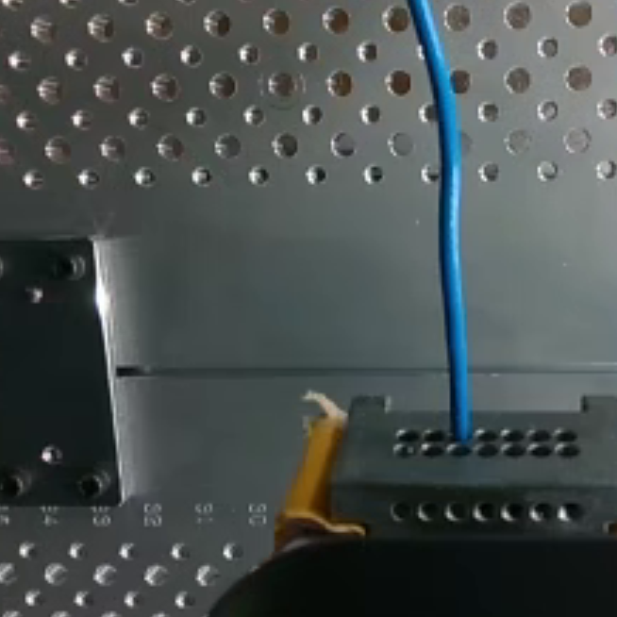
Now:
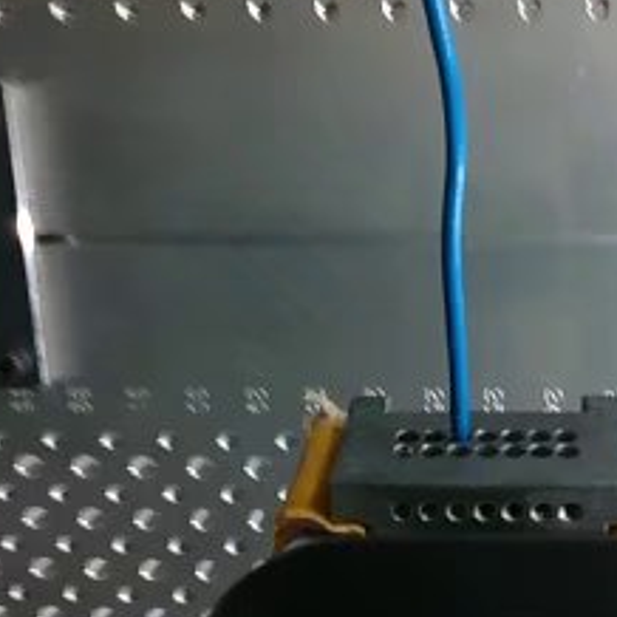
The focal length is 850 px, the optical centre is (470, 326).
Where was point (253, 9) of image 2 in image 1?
[310, 175]
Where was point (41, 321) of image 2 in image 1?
[120, 445]
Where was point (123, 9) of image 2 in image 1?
[197, 176]
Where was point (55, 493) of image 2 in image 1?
[128, 600]
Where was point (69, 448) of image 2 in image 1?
[143, 559]
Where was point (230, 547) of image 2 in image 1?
out of view
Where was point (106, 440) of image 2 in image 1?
[176, 551]
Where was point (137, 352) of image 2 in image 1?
[202, 469]
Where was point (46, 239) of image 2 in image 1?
[125, 371]
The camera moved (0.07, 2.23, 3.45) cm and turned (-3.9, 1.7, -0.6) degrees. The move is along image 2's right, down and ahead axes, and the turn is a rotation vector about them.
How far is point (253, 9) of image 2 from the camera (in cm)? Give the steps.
Match in image 1: (310, 175)
Lens distortion: small
With the camera's turn undone = (310, 175) rotated by (3.9, -1.7, 0.6) degrees = (283, 112)
Shift in y = 112 - 9 = 103 px
Pixels from centre = 112 - 326 = -214 px
Depth = (focal length * move down - pixels from centre * move ahead) / shift = (850 * 2.23 - (-214) * 3.45) / 103 = (1895.5 - (-738.3)) / 103 = 2633.8 / 103 = 25.6 cm
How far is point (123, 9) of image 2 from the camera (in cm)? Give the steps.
Match in image 1: (197, 176)
Lens distortion: small
With the camera's turn undone = (197, 176) rotated by (3.9, -1.7, 0.6) degrees = (167, 111)
Shift in y = 111 - 9 = 102 px
Pixels from centre = 111 - 326 = -215 px
Depth = (focal length * move down - pixels from centre * move ahead) / shift = (850 * 2.23 - (-215) * 3.45) / 102 = (1895.5 - (-741.75)) / 102 = 2637.25 / 102 = 25.9 cm
